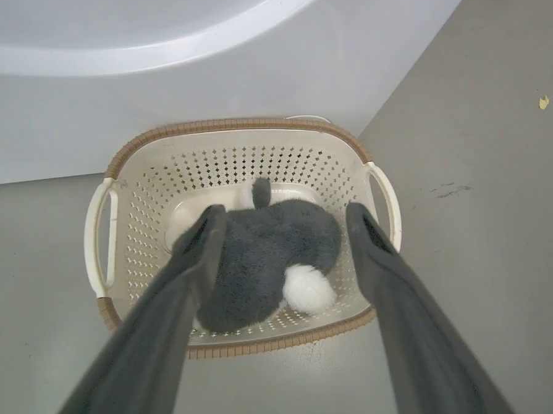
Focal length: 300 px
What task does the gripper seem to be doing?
It seems to be picking up soft items from the basket or putting them into it.
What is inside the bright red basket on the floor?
The basket is cream with a brown rim, not red, and it holds a fuzzy dark grey item with a white fluffy part.
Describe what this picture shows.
Two dark gripper fingers reach over a cream, perforated basket with a brown rim that holds fuzzy dark grey and white items, on a grey floor beside a large white object.
Would the point at (271,252) be more than 20cm from the camera in this shot?
Yes
